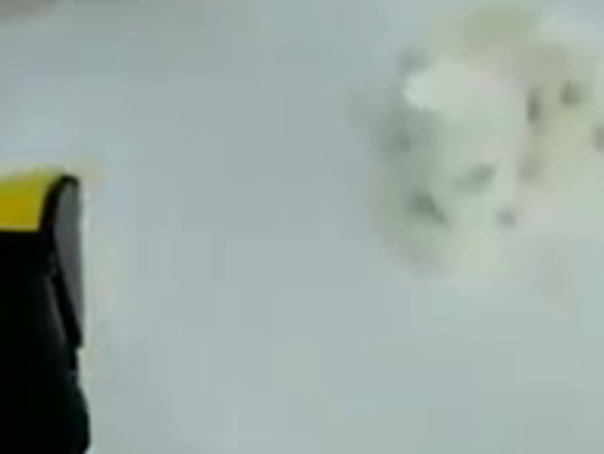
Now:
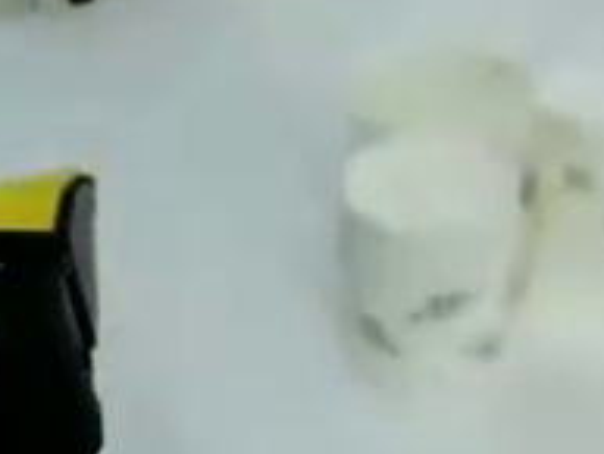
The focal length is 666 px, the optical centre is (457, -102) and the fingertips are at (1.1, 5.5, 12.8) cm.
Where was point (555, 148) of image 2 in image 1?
[555, 127]
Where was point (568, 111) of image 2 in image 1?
[566, 90]
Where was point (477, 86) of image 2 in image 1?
[479, 66]
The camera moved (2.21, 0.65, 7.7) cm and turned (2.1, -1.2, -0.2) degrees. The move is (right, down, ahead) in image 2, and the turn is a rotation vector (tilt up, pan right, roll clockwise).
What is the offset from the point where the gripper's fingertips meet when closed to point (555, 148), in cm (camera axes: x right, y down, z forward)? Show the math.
Match in image 1: (555, 127)
Lens distortion: too large to triangulate
Depth ≈ 21.5 cm
Right of the camera ≈ 3.4 cm
Down from the camera ≈ 8.6 cm
From the fingertips = (right, down, depth) - fingertips = (3.4, 8.6, 21.5) - (1.1, 5.5, 12.8) = (2.3, 3.1, 8.7) cm
Is that point where the fingertips would close? no
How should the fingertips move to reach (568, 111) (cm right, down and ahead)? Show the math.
Match in image 1: (566, 90)
Lens distortion: too large to triangulate
Depth ≈ 22.7 cm
Right of the camera ≈ 4.0 cm
Down from the camera ≈ 7.6 cm
From the fingertips = (right, down, depth) - fingertips = (4.0, 7.6, 22.7) - (1.1, 5.5, 12.8) = (2.9, 2.1, 9.9) cm
Is that point where the fingertips would close? no
